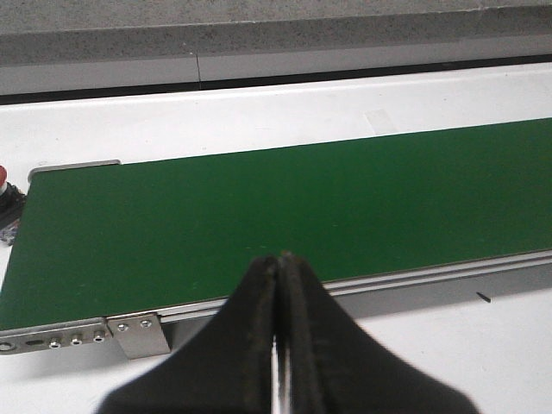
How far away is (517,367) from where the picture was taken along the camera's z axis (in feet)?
1.123

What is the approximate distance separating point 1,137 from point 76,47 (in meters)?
0.139

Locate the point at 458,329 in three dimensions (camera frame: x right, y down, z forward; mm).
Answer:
(155, 120, 363)

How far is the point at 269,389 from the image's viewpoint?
0.078 m

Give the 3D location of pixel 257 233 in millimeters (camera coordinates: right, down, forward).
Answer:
(-16, 37, 343)

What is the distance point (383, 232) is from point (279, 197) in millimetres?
93

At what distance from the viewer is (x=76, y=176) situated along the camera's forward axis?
14.88 inches

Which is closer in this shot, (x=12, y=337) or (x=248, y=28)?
(x=12, y=337)

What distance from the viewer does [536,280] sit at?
395mm

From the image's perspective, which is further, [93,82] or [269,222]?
[93,82]

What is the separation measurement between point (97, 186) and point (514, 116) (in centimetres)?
51.4

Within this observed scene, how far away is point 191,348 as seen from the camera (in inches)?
2.82

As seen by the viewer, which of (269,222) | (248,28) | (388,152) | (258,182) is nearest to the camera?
(269,222)

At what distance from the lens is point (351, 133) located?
0.531m

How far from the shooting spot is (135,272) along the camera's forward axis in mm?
316

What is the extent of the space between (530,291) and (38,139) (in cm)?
54.8

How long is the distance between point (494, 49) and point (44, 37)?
593 millimetres

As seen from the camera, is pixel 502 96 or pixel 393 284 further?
pixel 502 96

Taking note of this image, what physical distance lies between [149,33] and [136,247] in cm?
29.2

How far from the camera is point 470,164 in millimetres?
398

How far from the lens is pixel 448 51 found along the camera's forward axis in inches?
23.66

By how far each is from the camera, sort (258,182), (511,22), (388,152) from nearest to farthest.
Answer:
(258,182), (388,152), (511,22)

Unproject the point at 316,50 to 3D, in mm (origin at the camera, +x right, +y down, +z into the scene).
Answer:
(52, -182, 563)
